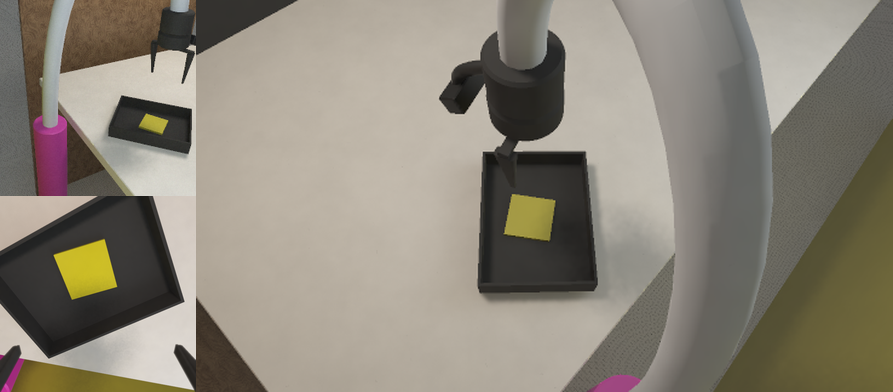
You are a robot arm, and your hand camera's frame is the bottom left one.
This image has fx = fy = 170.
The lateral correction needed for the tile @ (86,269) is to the left.
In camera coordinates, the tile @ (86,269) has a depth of 22.7 cm.
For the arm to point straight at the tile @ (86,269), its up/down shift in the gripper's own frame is 0.1 cm up.
